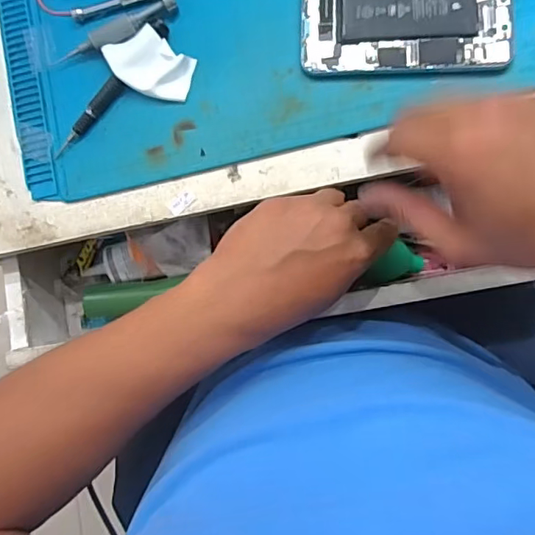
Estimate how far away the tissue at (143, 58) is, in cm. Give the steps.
Edge pixels: (105, 45), (183, 102)
Physical size ~ 7.4 cm
Apparent size = sqrt((183 - 105)**2 + (102 - 45)**2) = 97 px
Focal length ~ 520 px
Distance = focal length * physical size / apparent size = 520 * 7.4 / 97 = 39.7 cm
